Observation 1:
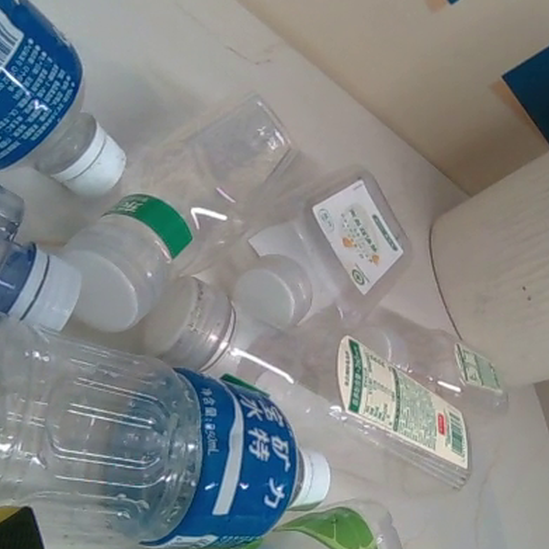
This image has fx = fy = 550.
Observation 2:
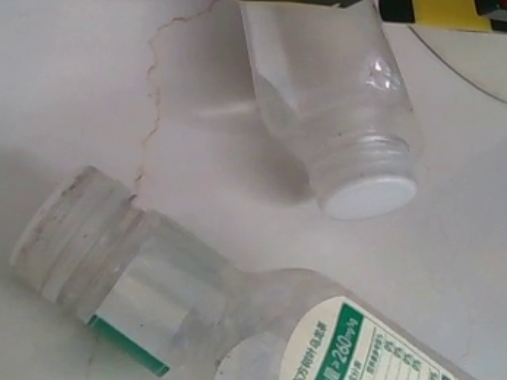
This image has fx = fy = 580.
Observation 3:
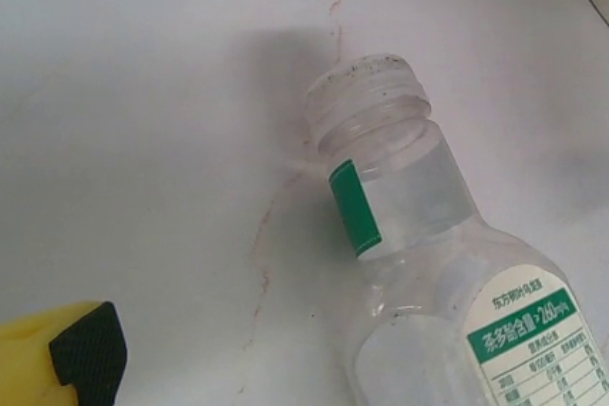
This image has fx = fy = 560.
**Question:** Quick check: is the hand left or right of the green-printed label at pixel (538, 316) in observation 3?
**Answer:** left

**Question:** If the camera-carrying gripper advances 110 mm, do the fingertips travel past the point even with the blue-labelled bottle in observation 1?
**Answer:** yes

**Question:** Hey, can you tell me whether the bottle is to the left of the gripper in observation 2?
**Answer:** no

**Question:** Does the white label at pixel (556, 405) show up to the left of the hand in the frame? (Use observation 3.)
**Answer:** no

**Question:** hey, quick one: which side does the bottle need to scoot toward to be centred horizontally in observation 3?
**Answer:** left

